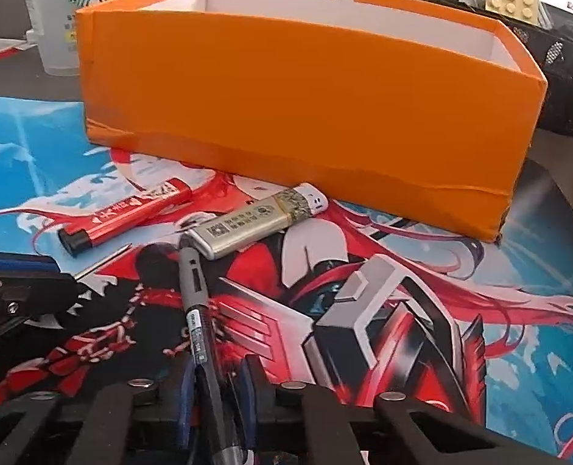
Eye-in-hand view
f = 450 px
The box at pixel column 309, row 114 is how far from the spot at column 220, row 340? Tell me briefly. Straight line: 13.3 centimetres.
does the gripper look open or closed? hard to tell from this view
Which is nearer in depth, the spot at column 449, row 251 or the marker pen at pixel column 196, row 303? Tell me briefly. The marker pen at pixel column 196, row 303 sits closer.
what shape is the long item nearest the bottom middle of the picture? it's long and thin, like a slim stick.
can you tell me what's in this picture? a few slim objects are lying on a colorful printed surface in front of an open-topped container, with dark gripper parts showing along the edges.
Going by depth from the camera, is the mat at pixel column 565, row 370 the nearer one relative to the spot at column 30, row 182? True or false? True.
